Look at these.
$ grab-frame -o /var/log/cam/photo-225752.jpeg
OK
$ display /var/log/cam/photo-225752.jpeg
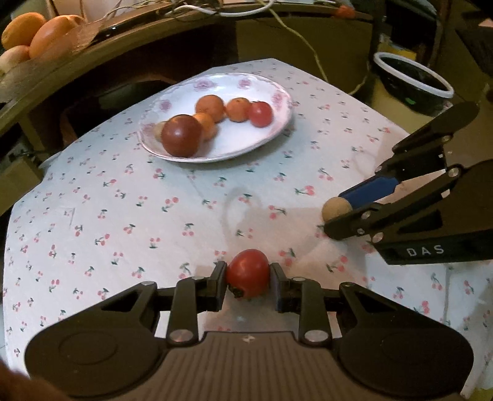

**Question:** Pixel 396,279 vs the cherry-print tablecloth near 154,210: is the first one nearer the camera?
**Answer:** yes

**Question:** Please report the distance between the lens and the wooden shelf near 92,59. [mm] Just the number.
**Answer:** 210

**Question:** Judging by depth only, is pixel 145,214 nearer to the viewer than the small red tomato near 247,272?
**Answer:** no

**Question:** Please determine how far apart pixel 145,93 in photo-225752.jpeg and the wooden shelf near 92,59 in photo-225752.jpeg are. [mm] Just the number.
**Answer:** 152

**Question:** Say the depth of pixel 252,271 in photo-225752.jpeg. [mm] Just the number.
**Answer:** 134

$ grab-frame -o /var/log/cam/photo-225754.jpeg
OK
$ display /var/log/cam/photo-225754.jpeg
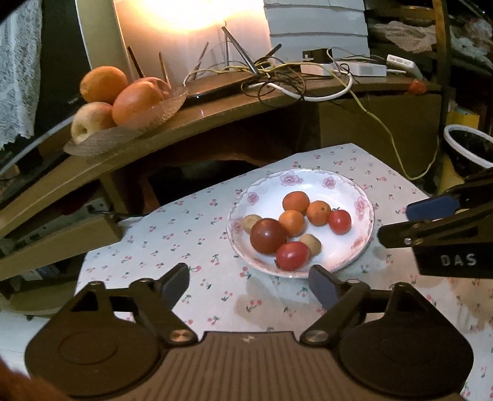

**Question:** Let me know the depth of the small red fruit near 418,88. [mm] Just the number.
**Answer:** 365

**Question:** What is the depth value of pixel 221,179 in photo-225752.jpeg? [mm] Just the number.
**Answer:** 217

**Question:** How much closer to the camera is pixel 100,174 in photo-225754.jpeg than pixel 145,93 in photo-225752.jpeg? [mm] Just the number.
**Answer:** 65

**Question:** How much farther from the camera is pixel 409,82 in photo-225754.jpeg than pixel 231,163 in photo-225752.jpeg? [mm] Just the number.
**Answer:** 163

